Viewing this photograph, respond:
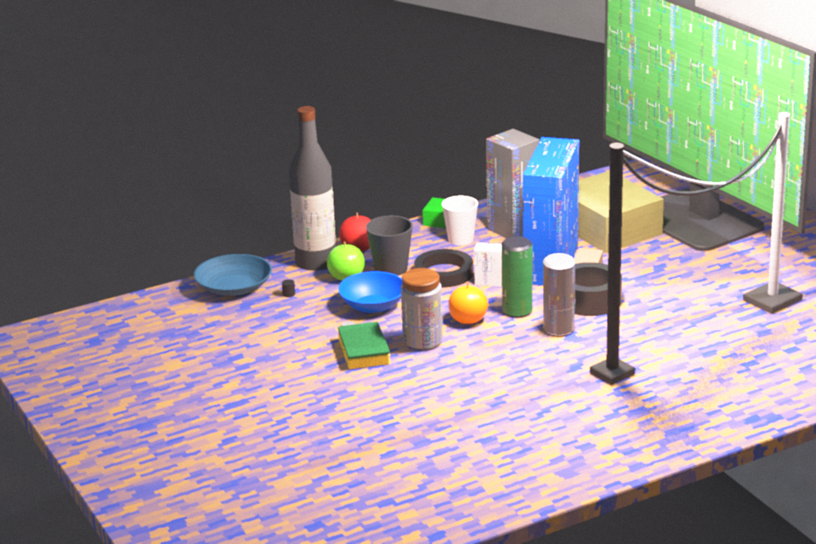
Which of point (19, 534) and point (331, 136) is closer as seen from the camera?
point (19, 534)

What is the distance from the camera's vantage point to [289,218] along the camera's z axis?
5.222m

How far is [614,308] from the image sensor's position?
2912 mm

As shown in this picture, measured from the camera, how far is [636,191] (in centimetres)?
342.2

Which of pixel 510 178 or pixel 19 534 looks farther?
pixel 19 534

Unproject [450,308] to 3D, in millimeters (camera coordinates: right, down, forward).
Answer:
(73, 63, 3128)

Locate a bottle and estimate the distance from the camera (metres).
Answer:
[311,198], 3.276 metres

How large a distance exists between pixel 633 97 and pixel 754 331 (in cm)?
62.8

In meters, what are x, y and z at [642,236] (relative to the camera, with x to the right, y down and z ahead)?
(0.434, -0.065, 3.398)

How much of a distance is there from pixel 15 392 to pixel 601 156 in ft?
9.402

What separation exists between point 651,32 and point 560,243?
0.483m

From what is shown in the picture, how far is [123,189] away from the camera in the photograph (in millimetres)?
5432

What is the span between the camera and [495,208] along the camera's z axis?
342.8 cm

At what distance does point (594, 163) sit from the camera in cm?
548.5

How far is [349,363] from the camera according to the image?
301.5 cm

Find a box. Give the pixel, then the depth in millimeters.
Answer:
(635, 212), 3365 millimeters

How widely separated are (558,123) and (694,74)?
7.941 feet

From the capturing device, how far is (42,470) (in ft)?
13.453

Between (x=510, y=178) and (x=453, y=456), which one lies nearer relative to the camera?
(x=453, y=456)
